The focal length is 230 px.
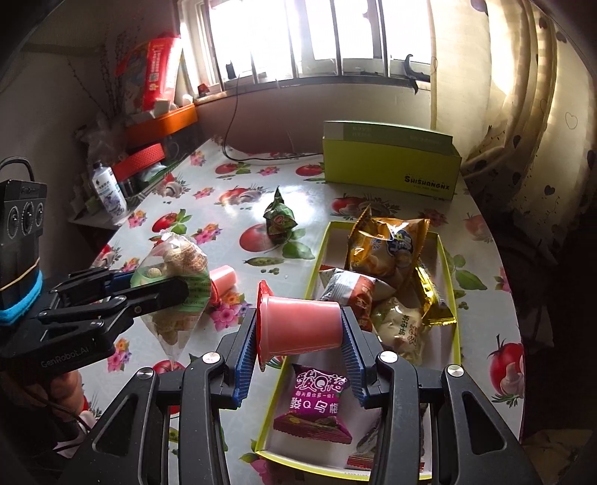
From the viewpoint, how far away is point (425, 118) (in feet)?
1.675

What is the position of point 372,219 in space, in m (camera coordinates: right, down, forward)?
(0.092, -0.042, 0.270)

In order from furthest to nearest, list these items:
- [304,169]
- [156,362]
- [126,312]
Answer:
[304,169], [156,362], [126,312]

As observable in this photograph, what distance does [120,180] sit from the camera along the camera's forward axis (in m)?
0.512

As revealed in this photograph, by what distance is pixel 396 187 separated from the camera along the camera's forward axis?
1.360 ft

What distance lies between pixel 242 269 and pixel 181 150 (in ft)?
2.217

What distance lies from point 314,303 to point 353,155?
37.4 cm

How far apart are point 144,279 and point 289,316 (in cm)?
10.2

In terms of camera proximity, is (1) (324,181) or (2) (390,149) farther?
(1) (324,181)

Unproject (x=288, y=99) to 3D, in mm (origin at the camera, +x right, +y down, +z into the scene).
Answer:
(-31, -492, 614)

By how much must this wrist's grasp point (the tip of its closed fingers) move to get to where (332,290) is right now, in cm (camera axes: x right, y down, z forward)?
(2.8, -0.6, 6.4)

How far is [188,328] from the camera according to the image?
14.9 cm

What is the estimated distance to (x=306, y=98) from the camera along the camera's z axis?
59.7cm

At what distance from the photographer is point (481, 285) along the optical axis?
0.234 metres

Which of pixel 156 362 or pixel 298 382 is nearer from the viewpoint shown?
pixel 298 382

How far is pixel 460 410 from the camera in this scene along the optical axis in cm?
4.5

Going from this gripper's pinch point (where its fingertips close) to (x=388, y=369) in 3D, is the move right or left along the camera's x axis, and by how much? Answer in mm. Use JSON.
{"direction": "right", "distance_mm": 32}

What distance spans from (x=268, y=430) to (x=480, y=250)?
1.199ft

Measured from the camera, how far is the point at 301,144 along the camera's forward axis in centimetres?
71.2

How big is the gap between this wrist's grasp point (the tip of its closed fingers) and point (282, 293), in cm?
14.7

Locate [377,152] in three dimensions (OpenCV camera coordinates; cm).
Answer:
(14.9, -18.8, 37.9)

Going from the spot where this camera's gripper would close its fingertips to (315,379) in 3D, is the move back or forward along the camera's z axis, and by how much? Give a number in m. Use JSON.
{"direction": "forward", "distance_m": 0.035}

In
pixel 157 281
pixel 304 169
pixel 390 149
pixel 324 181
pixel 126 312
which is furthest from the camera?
pixel 304 169

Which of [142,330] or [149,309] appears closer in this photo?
[149,309]

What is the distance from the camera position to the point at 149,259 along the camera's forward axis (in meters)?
0.139

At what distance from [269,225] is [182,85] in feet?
2.497

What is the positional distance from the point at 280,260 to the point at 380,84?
23.39 inches
